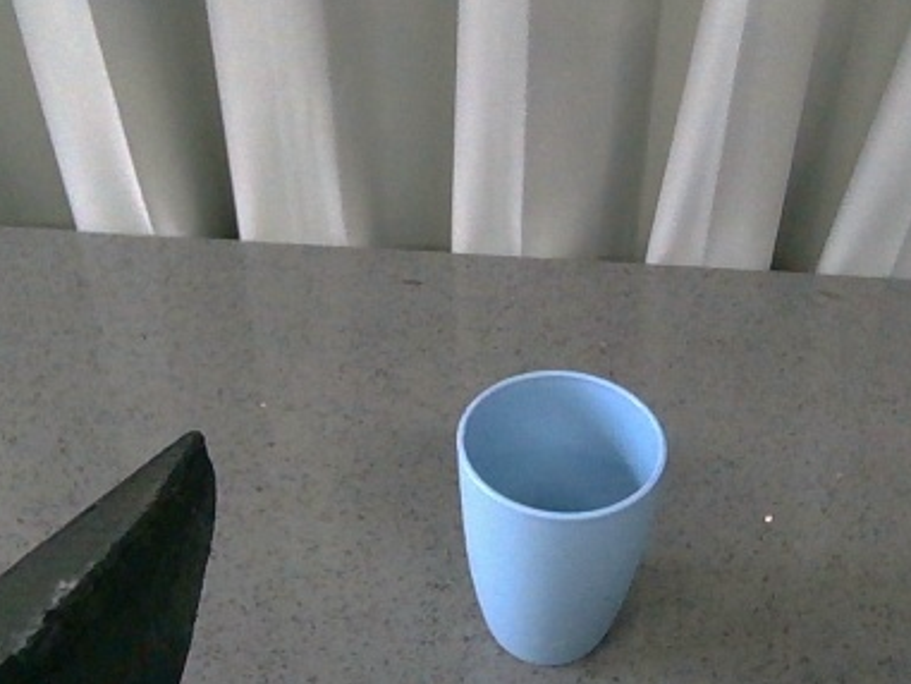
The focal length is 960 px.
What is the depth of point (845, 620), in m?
0.411
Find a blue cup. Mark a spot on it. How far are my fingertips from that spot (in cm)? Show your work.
Where the fingertips would meet: pixel (596, 468), depth ≈ 10.2 cm
Blue cup: pixel (558, 517), depth ≈ 32.1 cm
Ahead = object depth - fingertip depth = 32.1 - 10.2 = 21.9 cm
Right of the fingertips ≈ 0.6 cm
Down from the fingertips ≈ 6.3 cm
Distance = √(ahead² + right² + down²) = √(21.9² + 0.6² + 6.3²) = 22.8 cm
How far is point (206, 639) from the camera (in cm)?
39.7
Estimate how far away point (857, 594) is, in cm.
42.3
